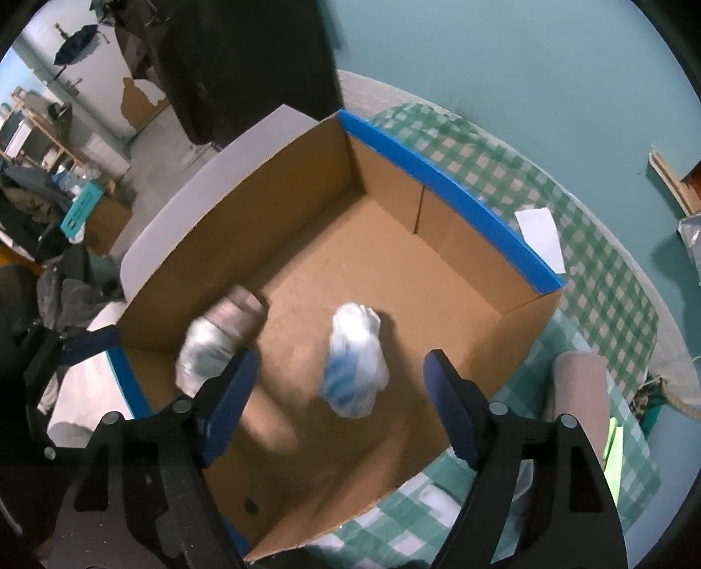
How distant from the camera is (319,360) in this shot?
248mm

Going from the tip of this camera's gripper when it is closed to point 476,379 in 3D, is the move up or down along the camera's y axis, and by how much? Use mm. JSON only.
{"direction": "down", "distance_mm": 29}

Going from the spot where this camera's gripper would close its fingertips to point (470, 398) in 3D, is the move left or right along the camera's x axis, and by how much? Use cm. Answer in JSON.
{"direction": "right", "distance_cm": 4.3}

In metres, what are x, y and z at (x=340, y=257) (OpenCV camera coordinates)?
(0.001, -0.026, 0.274)

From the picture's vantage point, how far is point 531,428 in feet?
0.198

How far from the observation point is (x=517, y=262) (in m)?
0.155

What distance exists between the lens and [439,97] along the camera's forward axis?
629mm

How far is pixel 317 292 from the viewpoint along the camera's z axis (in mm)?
267

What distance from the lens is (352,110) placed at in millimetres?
965

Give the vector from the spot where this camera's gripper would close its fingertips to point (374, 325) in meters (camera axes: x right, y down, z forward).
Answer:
(0.027, -0.002, 0.084)

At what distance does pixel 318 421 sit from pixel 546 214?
2.385ft

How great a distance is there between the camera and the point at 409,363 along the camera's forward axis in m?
0.234

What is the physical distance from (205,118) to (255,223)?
784mm

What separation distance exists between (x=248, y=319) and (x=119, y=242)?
173.4cm

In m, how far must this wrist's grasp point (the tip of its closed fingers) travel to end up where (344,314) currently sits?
0.086

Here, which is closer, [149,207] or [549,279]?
[549,279]

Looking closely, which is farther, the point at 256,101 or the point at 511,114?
the point at 256,101

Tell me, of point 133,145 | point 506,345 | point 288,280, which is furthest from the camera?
point 133,145

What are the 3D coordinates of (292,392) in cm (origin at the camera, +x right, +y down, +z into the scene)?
(-4.5, 10.5, 24.3)

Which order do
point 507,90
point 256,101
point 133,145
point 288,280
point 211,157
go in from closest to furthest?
1. point 288,280
2. point 507,90
3. point 256,101
4. point 211,157
5. point 133,145

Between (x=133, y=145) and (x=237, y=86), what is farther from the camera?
(x=133, y=145)

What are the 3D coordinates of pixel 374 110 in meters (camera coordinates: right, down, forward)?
(0.134, -0.663, 0.882)

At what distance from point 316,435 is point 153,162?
2.090 meters

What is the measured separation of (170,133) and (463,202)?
224.4 cm

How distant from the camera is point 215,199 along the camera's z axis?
326 mm

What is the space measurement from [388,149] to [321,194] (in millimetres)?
100

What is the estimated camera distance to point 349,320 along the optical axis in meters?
0.210
